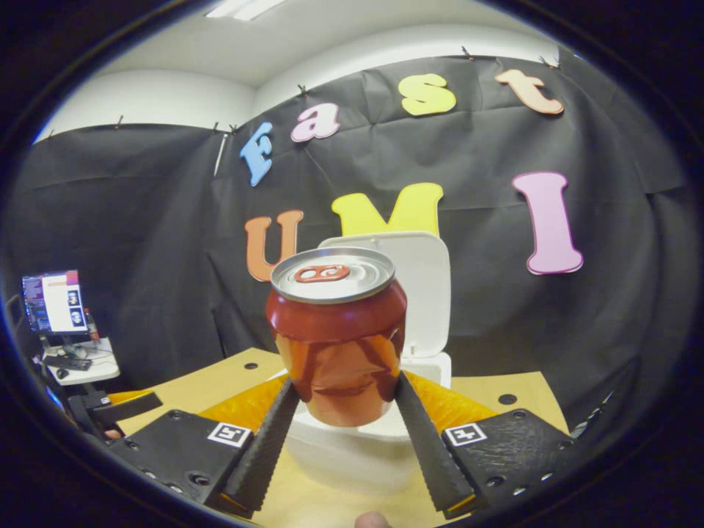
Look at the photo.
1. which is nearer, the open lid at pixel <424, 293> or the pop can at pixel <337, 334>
the pop can
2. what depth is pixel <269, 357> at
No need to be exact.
84 centimeters
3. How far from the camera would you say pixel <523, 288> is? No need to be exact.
47 centimeters
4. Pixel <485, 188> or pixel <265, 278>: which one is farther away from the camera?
pixel <265, 278>
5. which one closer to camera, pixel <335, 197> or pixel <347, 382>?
pixel <347, 382>
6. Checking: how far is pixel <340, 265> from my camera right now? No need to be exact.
11 centimeters
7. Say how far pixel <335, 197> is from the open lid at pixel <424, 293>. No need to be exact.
56 centimeters
